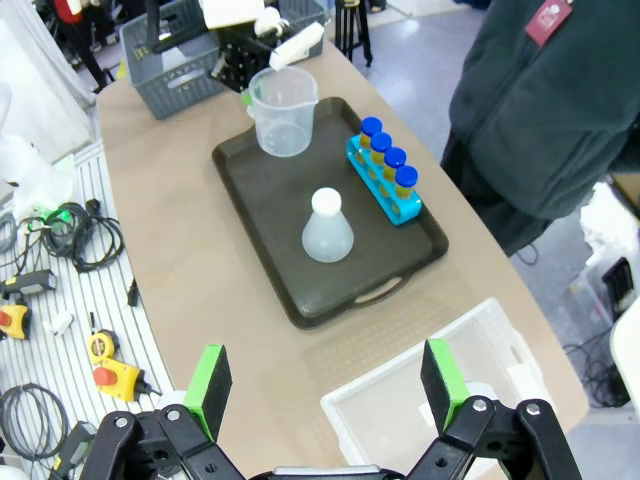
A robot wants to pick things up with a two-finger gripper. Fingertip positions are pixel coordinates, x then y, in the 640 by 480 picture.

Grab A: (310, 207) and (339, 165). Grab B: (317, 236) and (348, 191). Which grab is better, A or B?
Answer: B

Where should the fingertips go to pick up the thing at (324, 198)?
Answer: [[302, 221], [351, 202]]

